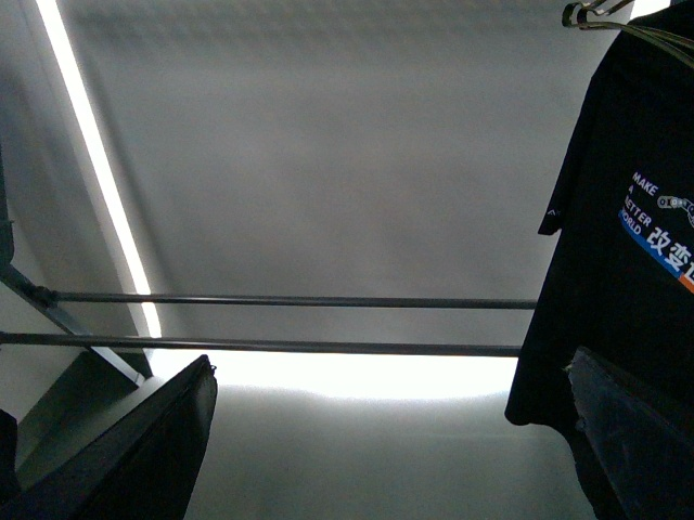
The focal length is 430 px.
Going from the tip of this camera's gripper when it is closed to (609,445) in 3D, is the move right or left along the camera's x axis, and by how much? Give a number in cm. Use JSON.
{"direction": "right", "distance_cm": 4.5}

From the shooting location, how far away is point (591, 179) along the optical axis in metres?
0.653

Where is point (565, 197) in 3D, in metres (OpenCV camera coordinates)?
(0.360, -0.112, 0.709)

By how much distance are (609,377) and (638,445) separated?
0.013 meters

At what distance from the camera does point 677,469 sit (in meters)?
0.071

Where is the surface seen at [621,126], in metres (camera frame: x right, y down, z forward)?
(0.393, -0.199, 0.612)

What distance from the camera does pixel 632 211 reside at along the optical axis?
2.036 feet

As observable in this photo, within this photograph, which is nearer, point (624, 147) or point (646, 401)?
point (646, 401)

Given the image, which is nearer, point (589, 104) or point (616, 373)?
point (616, 373)

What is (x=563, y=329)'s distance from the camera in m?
0.726

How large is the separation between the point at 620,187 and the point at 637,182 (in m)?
0.029

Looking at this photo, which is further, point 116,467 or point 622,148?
point 622,148

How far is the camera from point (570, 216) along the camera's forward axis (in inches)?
27.07

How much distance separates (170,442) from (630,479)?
0.087 m

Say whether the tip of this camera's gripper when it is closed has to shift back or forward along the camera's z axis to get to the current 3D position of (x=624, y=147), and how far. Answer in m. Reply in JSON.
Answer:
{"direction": "forward", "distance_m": 0.517}

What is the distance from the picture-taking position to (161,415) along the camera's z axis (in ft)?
0.252

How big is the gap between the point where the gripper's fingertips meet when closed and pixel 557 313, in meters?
0.716

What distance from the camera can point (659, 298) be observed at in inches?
23.28

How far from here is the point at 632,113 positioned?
1.954ft

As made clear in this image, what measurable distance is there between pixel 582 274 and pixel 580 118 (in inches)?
9.66

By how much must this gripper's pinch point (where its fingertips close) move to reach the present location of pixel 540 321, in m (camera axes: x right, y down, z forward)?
(0.321, 0.073, 0.632)

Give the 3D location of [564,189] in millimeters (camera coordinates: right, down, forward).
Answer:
(354, -125, 701)

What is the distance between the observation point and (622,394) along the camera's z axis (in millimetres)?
82

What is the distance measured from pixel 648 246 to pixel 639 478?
2.101 ft

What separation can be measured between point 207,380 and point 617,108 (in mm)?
708
